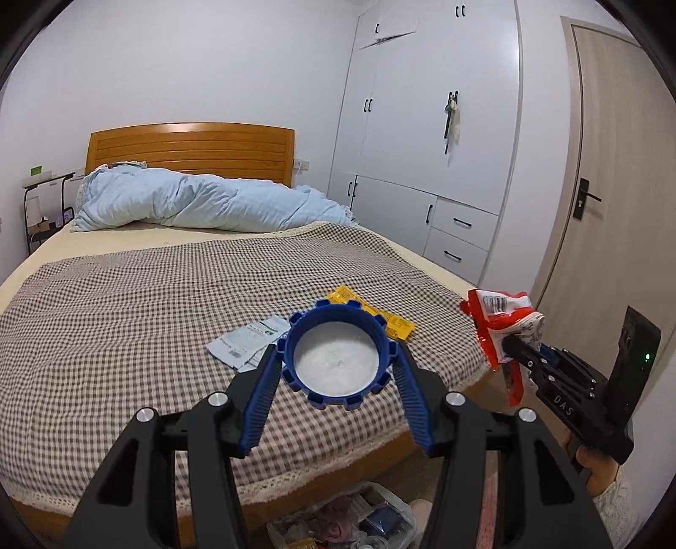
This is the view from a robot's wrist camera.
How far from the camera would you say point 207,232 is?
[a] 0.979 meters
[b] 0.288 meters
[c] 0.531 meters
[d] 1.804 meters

a

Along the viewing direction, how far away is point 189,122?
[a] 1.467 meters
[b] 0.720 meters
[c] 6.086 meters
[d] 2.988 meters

a

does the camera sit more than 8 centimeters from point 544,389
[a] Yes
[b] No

a

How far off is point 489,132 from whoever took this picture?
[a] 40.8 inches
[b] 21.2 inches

a

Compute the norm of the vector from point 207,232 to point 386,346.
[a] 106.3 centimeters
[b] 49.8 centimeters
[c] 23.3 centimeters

a

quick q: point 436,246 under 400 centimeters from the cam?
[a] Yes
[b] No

a

